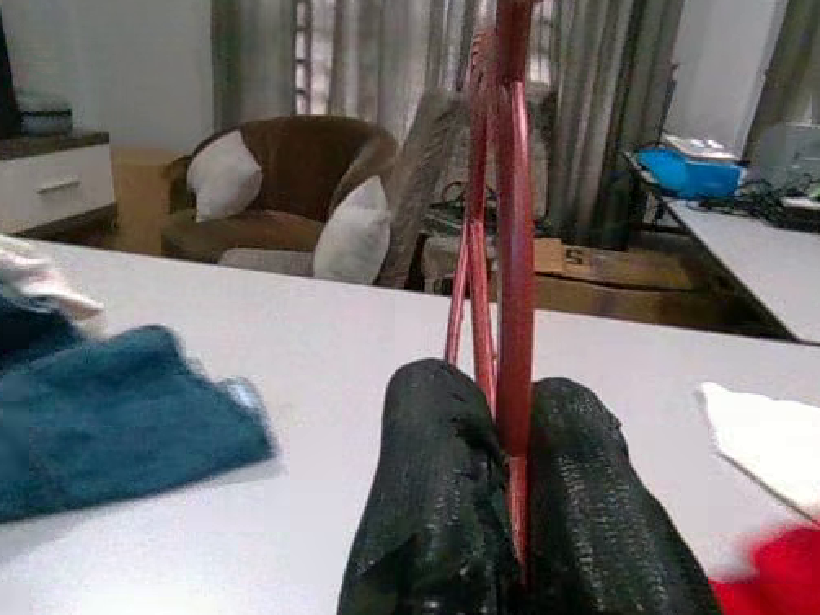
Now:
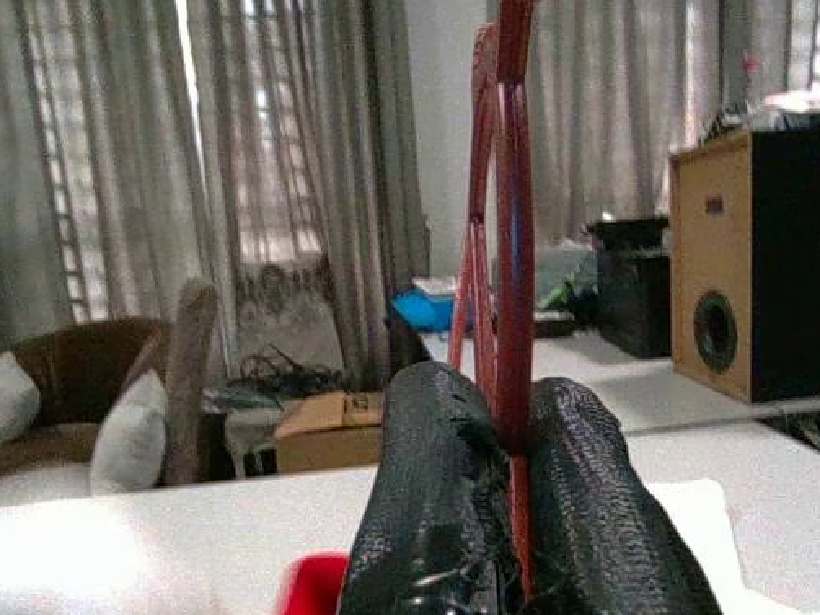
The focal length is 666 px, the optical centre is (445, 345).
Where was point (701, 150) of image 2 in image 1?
out of view
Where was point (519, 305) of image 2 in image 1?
moved
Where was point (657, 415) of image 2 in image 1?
out of view
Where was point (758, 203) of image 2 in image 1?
out of view
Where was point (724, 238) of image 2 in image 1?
out of view
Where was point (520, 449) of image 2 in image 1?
on the gripper
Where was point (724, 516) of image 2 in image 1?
out of view
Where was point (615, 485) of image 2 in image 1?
on the gripper
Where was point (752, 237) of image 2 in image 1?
out of view
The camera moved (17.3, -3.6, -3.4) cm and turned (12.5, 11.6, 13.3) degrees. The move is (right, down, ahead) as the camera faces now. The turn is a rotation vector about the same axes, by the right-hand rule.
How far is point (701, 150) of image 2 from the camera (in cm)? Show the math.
Same point in image 1: out of view, so can't triangulate
Depth ≈ 87.3 cm
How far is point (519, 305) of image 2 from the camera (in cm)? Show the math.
Same point in image 1: it moved, so can't triangulate
Depth ≈ 8.7 cm
